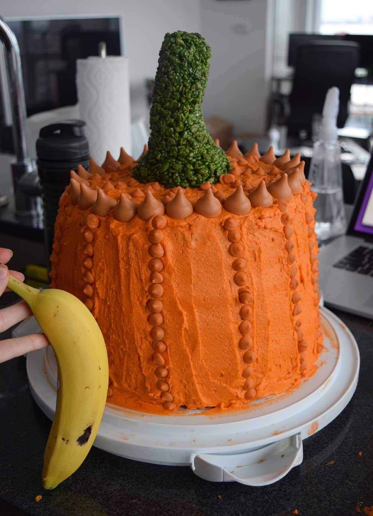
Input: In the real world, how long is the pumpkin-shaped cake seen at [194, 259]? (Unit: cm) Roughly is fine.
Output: 39 centimetres
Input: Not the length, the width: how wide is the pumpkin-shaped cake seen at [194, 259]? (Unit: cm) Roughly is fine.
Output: 27 centimetres
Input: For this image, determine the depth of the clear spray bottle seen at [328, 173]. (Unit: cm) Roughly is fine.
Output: 130 centimetres
